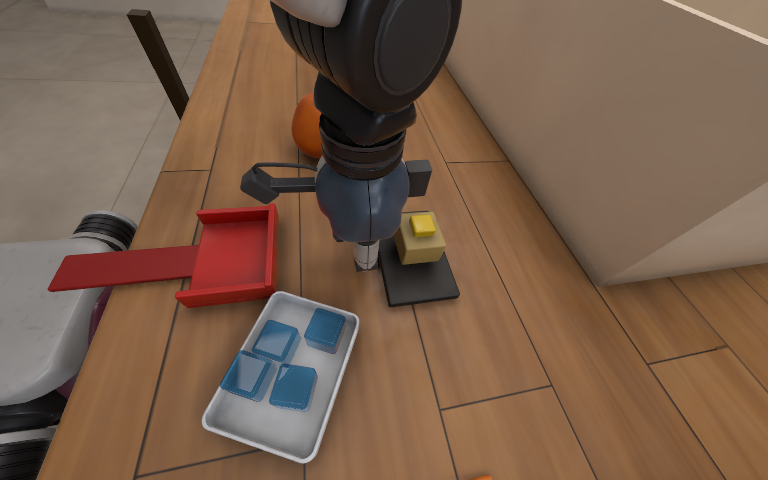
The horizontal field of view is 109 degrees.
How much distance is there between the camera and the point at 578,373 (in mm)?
311

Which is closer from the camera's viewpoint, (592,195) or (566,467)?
(566,467)

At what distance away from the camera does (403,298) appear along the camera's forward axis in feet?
1.075

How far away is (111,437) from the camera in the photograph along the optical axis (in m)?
0.235

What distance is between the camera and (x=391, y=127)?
0.533 feet

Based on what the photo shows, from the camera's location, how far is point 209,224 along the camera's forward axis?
0.362 m

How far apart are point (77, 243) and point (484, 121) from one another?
2.671 ft

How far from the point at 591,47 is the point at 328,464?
56.3 centimetres

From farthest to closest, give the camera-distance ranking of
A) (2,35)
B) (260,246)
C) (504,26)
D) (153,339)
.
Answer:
(2,35) → (504,26) → (260,246) → (153,339)

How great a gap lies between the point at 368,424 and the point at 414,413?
0.045 meters

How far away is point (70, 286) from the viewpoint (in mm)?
297

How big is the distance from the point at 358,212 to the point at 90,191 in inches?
65.32

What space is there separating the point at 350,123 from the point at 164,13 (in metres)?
3.400

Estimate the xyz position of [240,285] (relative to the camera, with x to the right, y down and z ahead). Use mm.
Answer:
(-152, 48, 295)

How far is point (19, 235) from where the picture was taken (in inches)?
42.36

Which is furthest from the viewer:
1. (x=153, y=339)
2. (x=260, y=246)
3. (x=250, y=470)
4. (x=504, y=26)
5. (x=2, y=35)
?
(x=2, y=35)

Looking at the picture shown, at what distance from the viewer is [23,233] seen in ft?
3.552

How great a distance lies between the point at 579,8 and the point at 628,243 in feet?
1.053

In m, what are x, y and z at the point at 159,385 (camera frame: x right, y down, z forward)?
(-0.210, 0.136, 0.260)

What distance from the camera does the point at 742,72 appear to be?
0.238m

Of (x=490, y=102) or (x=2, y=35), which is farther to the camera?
(x=2, y=35)

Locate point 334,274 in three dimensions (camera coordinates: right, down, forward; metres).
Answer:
(-0.062, 0.043, 0.349)
